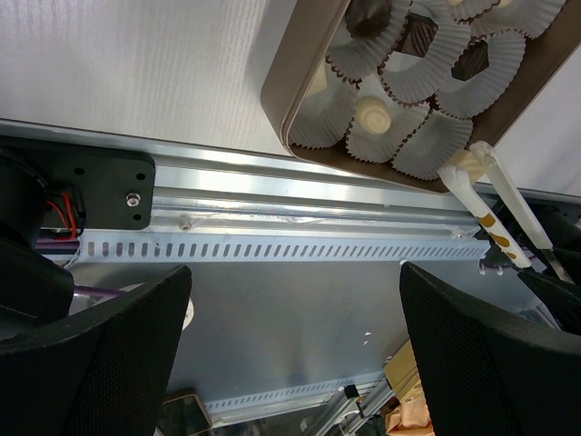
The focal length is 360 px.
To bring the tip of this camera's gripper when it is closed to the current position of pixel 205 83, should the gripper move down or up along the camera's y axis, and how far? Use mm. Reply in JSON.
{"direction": "up", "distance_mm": 114}

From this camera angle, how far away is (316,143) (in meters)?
0.274

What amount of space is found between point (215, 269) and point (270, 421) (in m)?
0.556

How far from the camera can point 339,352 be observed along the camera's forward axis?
0.621 meters

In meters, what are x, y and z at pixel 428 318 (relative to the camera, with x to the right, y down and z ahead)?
(0.043, 0.031, 0.113)

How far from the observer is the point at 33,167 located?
9.09 inches

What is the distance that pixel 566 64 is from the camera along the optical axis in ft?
1.107

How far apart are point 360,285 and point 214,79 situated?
0.338 m

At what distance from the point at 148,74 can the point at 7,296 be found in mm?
153

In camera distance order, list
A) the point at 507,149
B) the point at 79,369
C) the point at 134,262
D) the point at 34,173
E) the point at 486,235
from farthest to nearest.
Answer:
the point at 486,235, the point at 507,149, the point at 134,262, the point at 34,173, the point at 79,369

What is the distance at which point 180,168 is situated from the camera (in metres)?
0.283

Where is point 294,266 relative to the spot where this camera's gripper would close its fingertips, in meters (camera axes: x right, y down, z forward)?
(0.000, 0.034, 0.263)

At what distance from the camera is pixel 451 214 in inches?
17.58

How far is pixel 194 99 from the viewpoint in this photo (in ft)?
0.821

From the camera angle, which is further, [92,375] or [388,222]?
[388,222]

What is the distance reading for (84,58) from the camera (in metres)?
0.213

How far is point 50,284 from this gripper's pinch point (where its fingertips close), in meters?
0.120

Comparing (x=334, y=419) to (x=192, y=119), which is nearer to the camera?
(x=192, y=119)

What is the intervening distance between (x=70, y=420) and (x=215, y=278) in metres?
0.316

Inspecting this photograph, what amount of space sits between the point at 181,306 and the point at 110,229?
199 mm

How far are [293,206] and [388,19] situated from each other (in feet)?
0.583

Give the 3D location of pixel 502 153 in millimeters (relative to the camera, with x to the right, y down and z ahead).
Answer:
(233, -76, 397)

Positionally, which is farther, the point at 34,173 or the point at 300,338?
the point at 300,338

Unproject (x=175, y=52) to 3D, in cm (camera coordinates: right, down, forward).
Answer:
(-7.7, -10.8, 22.6)

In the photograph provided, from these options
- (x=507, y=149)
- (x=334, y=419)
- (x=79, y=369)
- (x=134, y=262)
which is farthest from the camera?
(x=334, y=419)

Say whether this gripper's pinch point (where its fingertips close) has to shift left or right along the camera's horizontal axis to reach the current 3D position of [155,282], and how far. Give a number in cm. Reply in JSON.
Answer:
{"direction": "left", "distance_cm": 4.4}

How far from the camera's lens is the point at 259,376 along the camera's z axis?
0.582 m
